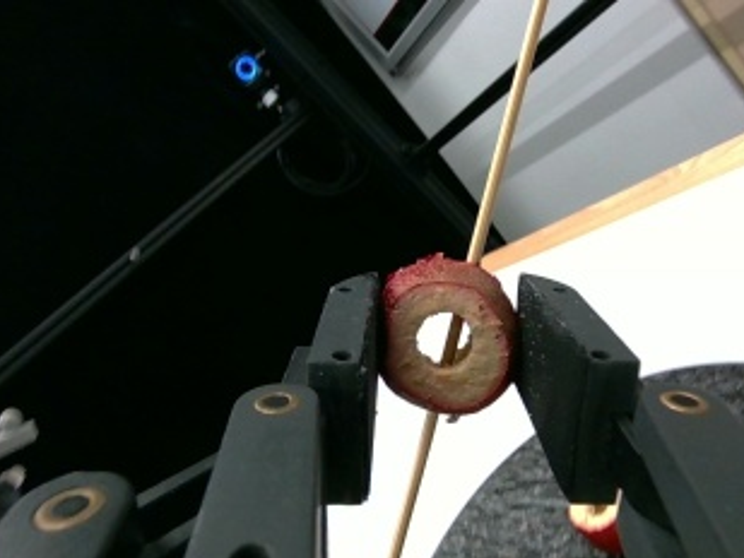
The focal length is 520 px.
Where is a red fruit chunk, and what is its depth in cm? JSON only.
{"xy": [444, 285], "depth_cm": 10.7}
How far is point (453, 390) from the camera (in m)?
0.107
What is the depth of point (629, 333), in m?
0.301
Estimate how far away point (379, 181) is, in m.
1.594
